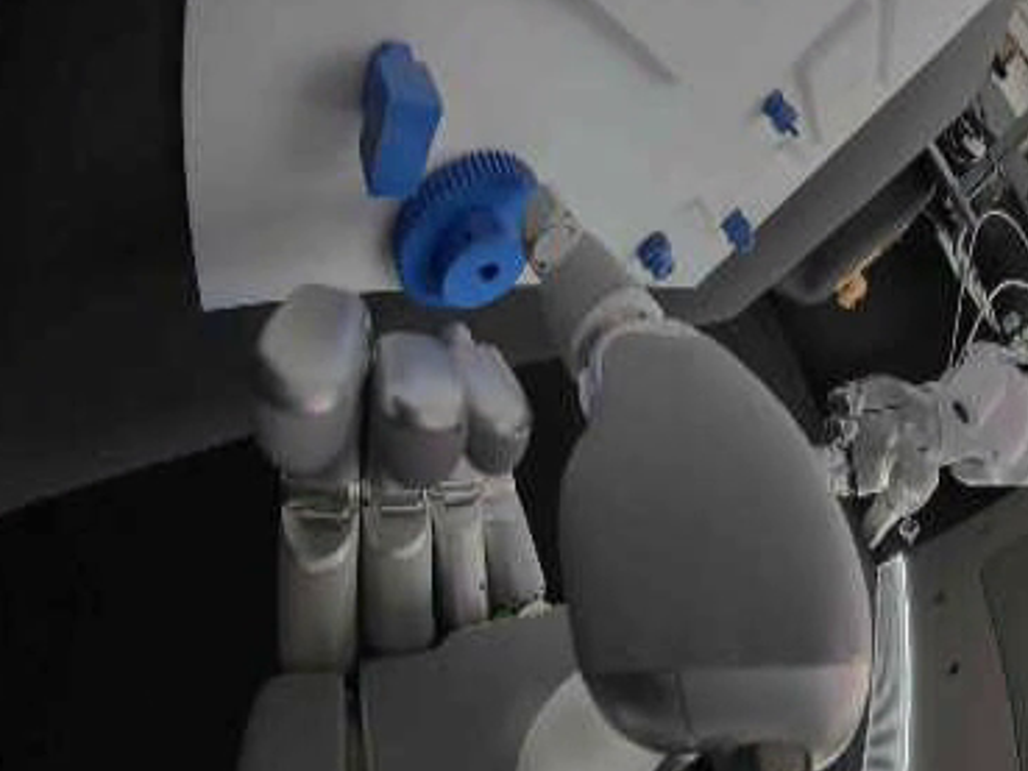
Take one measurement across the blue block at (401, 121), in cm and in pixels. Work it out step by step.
Real size ≈ 3.1 cm
Endpoints: (401, 43), (401, 201)
Size in pixels = 201 - 43 = 158 px
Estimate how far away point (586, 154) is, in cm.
13.7
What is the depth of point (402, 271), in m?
0.122
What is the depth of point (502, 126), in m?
0.108
